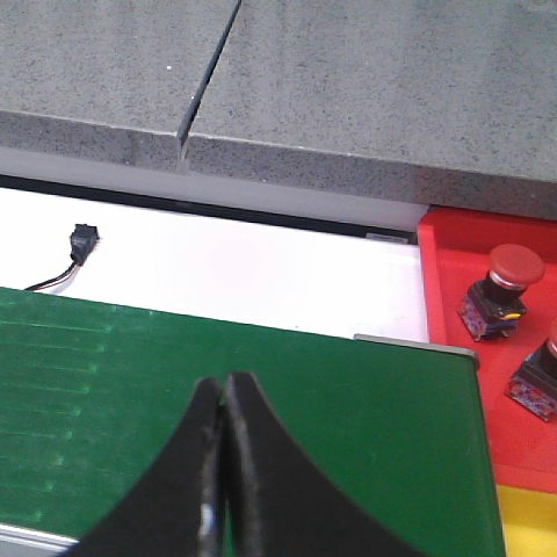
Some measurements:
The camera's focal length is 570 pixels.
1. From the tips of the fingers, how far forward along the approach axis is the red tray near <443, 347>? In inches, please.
9.0in
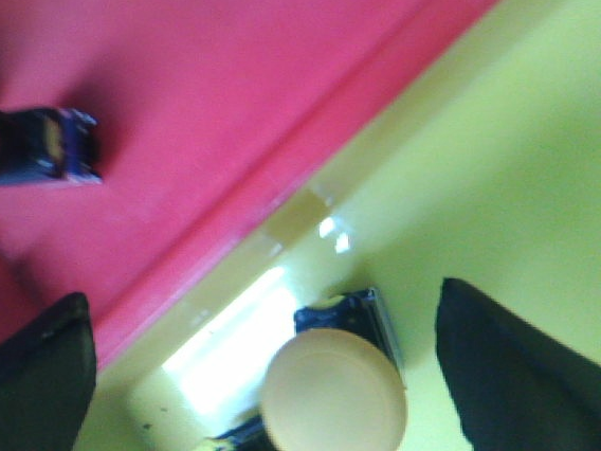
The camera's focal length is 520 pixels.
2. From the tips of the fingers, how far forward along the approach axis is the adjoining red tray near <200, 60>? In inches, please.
5.2in
